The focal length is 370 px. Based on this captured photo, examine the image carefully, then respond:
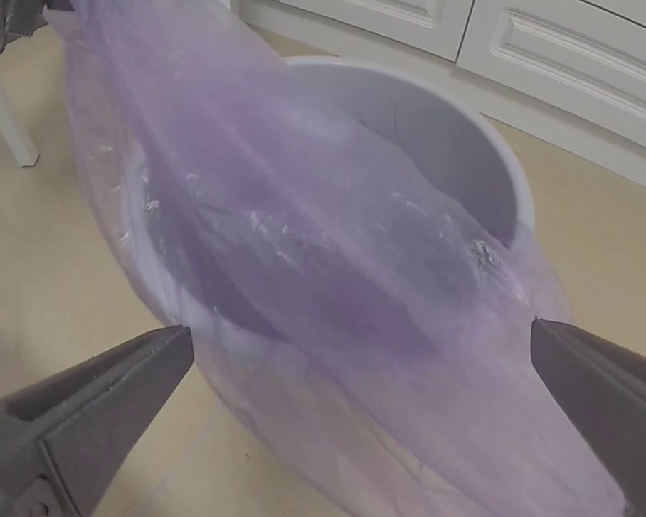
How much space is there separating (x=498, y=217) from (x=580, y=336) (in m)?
0.125

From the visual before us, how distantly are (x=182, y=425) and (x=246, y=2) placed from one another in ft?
2.693

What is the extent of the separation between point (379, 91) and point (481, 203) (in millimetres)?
119

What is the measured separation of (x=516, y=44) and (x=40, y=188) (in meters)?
0.765

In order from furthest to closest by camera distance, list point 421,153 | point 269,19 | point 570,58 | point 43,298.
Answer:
point 269,19, point 570,58, point 43,298, point 421,153

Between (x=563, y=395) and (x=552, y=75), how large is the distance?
58.5 cm

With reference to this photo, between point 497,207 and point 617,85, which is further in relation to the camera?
point 617,85

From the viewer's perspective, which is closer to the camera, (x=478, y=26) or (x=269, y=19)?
(x=478, y=26)

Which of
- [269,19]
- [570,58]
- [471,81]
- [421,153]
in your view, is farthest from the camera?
[269,19]

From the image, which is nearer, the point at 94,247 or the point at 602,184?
the point at 94,247

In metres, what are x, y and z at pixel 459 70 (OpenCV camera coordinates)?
(0.244, -0.323, 0.565)

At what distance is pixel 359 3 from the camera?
55.5 cm

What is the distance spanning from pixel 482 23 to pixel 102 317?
2.179ft

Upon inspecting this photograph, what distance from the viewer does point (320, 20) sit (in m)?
0.638

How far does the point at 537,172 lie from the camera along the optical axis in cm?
53.7

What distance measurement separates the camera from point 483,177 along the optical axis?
216mm

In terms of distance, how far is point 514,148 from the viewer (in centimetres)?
56.7

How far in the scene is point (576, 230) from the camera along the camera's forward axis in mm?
476

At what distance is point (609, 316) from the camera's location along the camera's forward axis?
1.326 ft

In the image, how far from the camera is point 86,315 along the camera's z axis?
38.2 cm

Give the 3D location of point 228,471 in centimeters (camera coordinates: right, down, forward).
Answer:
(-8.4, 19.3, 32.2)

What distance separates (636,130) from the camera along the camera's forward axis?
450 millimetres

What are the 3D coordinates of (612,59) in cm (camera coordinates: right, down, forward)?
(43.6, -26.9, 39.5)
